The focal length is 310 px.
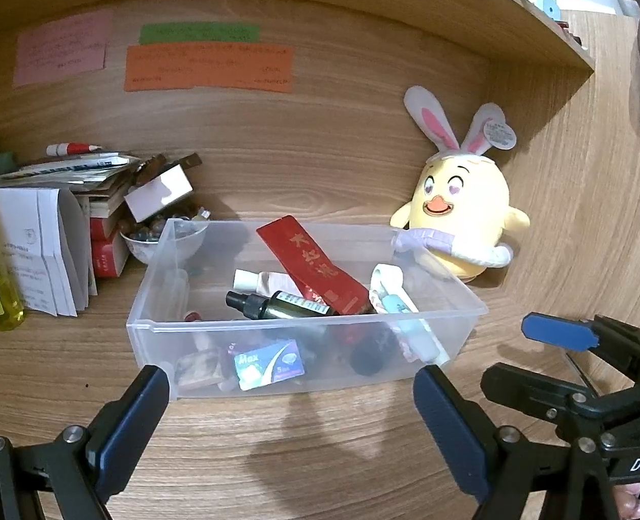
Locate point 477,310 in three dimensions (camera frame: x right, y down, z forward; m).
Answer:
(0.127, 0.038, 0.225)

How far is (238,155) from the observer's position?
38.2cm

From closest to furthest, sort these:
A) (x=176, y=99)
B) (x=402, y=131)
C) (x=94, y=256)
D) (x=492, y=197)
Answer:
(x=94, y=256)
(x=176, y=99)
(x=492, y=197)
(x=402, y=131)

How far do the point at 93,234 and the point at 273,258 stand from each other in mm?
197

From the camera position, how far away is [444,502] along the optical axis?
14.6 centimetres

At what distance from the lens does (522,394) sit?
0.346 ft

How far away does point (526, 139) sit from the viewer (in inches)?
14.23

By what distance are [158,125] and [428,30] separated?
398mm

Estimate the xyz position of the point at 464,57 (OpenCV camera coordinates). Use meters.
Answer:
(0.242, -0.333, 0.393)

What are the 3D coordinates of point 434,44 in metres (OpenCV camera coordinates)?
(0.183, -0.332, 0.374)

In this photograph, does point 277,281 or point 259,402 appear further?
point 277,281

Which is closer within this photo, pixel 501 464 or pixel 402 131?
pixel 501 464

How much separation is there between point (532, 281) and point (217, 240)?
0.417 metres

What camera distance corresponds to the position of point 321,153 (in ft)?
1.366

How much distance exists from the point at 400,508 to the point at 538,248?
0.378 meters

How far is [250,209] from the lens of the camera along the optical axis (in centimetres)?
42.1

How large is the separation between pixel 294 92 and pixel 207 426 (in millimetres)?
382

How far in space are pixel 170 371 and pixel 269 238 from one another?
149 mm

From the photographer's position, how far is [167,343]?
161mm

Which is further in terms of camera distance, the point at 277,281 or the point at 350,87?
the point at 350,87

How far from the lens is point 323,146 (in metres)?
0.413

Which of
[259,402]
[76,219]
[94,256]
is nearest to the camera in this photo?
[259,402]

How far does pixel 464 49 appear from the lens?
38.2 cm
